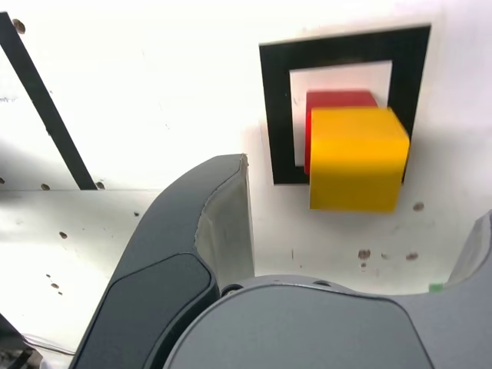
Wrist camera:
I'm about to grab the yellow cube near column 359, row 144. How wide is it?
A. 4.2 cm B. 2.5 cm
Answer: A
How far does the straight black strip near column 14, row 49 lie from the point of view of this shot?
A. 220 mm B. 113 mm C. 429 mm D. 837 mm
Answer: A
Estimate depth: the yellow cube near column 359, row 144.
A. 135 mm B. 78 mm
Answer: A
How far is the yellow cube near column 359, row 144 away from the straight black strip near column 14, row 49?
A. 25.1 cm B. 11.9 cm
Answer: A
